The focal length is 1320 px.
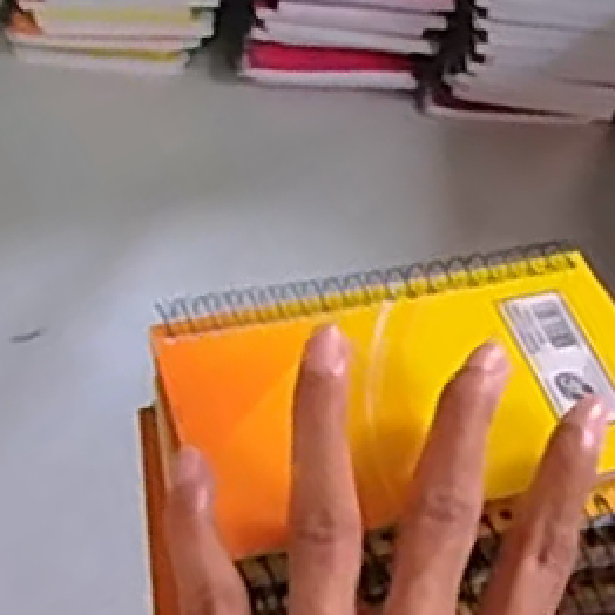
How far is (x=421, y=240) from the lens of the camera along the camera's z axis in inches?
23.56

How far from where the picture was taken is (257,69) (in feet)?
2.168

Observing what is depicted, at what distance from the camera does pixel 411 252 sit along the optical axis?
59.3 centimetres

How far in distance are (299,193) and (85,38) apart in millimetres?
138

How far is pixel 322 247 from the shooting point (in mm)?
591

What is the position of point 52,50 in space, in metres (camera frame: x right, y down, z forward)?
(-0.124, -0.126, 0.660)

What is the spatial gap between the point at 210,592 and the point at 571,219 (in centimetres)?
35.4

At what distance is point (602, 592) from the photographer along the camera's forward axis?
0.340 m

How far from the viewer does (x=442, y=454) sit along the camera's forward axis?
31.6cm

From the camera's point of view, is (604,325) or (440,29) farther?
(440,29)

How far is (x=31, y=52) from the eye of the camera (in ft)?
2.170

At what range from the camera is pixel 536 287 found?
0.381 meters

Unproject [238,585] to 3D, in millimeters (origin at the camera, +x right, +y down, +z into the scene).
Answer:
(-16, 64, 304)

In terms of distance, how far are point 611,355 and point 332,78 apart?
0.334 meters

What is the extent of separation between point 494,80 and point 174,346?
318mm

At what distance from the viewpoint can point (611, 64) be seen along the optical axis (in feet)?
2.024

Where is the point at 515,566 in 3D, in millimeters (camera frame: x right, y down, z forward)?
(49, 61, 308)

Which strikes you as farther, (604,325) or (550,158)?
(550,158)

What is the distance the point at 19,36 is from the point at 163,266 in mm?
155

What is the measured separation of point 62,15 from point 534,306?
35.9cm

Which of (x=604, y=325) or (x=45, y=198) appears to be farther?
(x=45, y=198)
